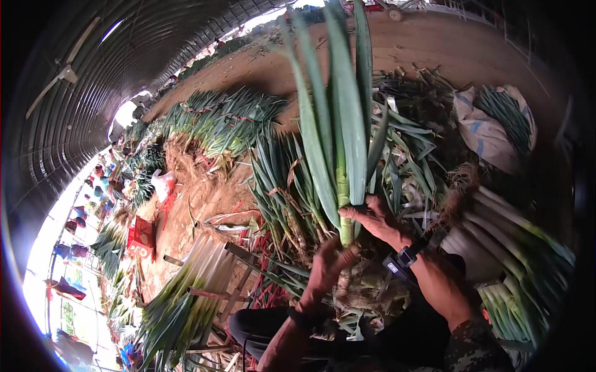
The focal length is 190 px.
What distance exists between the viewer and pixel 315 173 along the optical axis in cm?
36.5

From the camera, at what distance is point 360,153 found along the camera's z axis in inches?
12.79

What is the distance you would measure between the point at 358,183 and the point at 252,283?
877mm

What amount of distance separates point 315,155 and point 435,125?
0.95m

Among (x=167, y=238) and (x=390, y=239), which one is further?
(x=167, y=238)

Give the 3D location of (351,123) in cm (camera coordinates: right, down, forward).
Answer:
(10.1, -11.1, 31.9)

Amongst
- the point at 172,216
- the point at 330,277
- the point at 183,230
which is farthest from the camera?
the point at 172,216

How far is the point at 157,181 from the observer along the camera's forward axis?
1.81m

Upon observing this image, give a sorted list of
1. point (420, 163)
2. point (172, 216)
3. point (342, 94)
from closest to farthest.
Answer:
point (342, 94), point (420, 163), point (172, 216)

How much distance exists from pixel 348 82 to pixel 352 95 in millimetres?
25

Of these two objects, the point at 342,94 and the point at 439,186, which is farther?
the point at 439,186

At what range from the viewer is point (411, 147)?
0.76 metres

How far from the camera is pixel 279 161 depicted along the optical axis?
3.588ft

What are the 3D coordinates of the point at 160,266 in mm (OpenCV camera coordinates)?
(-1222, 739, 1289)

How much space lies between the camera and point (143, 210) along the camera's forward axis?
2.00 m

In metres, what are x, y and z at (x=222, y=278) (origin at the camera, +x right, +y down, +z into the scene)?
(-0.323, 0.417, 0.730)

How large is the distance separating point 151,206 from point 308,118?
8.338 feet

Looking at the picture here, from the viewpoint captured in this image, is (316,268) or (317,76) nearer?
(317,76)

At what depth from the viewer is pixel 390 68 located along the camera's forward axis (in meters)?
2.25

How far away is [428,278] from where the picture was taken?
249 mm

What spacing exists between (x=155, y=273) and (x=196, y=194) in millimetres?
901

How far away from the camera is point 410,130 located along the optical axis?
0.74m

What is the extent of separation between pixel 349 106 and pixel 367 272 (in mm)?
609
